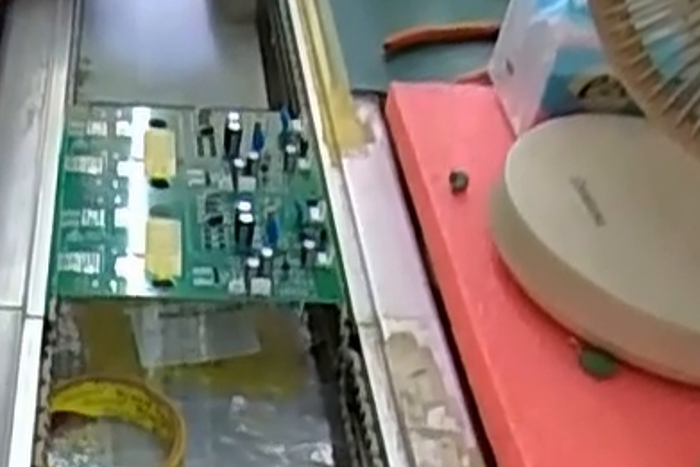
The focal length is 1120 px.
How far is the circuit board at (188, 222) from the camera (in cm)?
67.6
